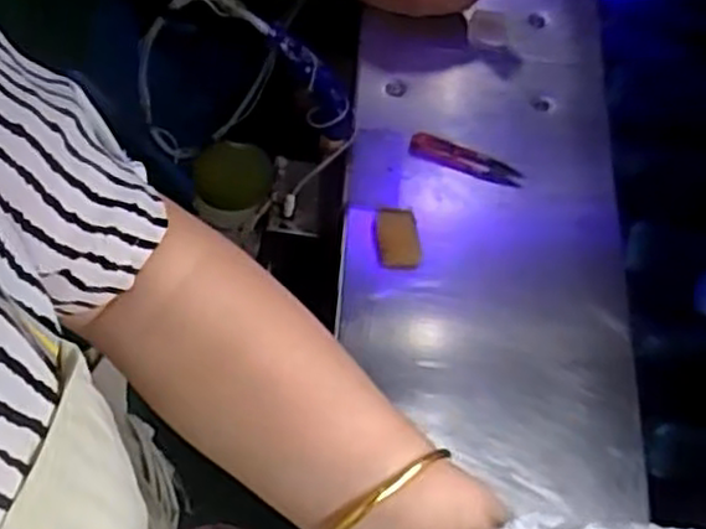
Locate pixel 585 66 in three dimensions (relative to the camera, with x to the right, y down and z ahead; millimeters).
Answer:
(221, -194, 878)

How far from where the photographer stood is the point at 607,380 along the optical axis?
73.2cm

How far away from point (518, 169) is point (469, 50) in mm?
138

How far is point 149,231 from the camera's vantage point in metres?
0.333

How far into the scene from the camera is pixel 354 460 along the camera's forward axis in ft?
1.065

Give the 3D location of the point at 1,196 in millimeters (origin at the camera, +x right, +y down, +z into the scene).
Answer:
(-107, -21, 252)

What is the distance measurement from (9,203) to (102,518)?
0.098m

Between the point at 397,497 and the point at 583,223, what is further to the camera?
the point at 583,223

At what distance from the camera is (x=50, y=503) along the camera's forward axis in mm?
229

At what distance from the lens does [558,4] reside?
89.5 cm

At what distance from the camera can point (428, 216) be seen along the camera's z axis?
759 mm

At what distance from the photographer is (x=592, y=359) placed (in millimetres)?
738

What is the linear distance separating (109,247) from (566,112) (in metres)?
0.625

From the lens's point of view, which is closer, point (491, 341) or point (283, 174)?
point (491, 341)

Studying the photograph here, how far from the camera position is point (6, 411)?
0.225 metres

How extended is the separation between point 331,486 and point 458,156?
51.6cm

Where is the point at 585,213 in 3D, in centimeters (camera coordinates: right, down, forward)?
(20.3, -4.7, 81.5)

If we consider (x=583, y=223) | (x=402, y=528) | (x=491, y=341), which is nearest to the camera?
(x=402, y=528)

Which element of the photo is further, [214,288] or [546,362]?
[546,362]

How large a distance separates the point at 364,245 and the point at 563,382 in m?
0.190

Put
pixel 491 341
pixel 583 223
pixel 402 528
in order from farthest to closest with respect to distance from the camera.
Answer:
1. pixel 583 223
2. pixel 491 341
3. pixel 402 528

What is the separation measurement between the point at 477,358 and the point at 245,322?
414mm

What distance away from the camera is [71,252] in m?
0.300
